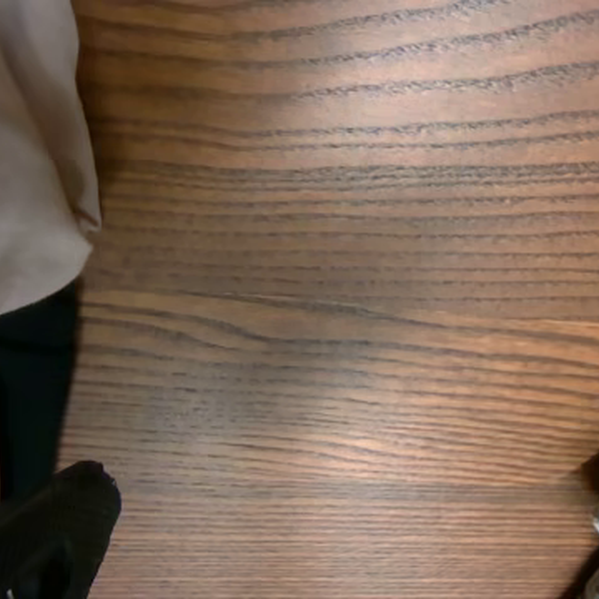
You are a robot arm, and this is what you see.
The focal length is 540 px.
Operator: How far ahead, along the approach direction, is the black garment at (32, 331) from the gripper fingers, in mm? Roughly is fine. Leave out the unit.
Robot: 66
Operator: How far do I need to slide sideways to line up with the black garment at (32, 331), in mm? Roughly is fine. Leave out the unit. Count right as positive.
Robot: -98
